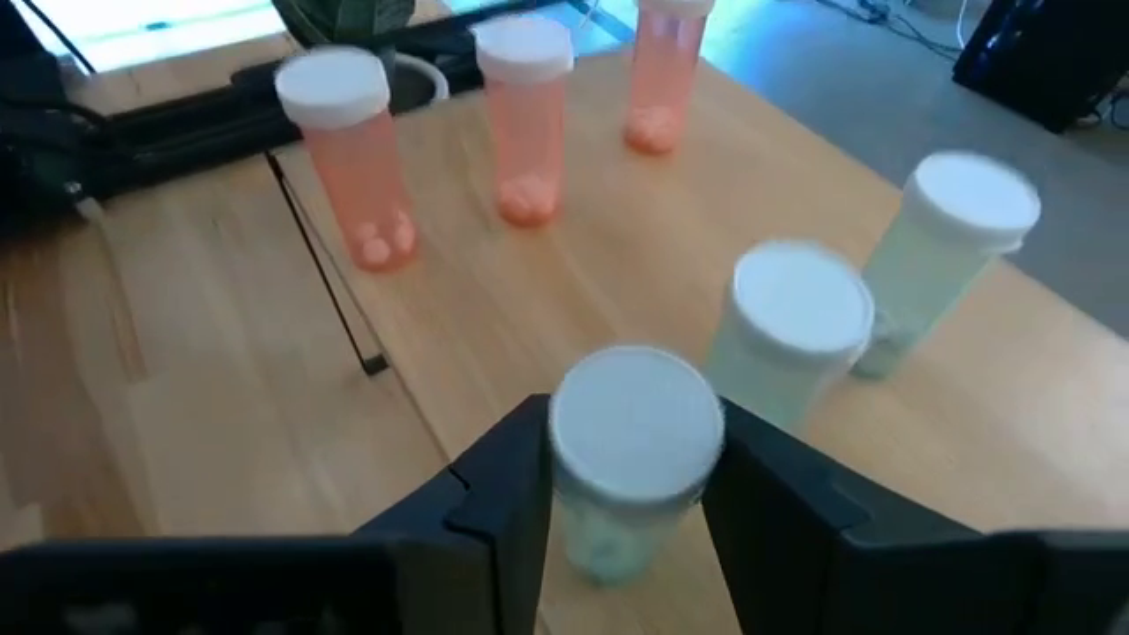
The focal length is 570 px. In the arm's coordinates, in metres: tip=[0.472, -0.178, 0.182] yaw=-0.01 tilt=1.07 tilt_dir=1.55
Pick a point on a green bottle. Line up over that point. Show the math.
Green bottle: at (632, 455)
Where the gripper would land: (631, 415)
Gap right in the picture ≈ -0.003 m
Gap up in the picture ≈ -0.017 m
Picture right, in the arm's axes = (cos(yaw), sin(yaw)) = (cos(-0.01), sin(-0.01)) = (1.000, -0.010)
Picture up, in the arm's axes = (-sin(yaw), cos(yaw)) = (0.010, 1.000)
Move = gap right × picture right + gap up × picture up = -0.003 × (1.000, -0.010) + (-0.017) × (0.010, 1.000) = (-0.003, -0.017) m
Target = tip + move = (0.472, -0.178) + (-0.003, -0.017) = (0.469, -0.195) m
Distance to move = √((-0.003)² + (-0.017)²) = 0.017 m
Lined up before moving (within 0.02 m)? 0.017 < 0.02, so yes
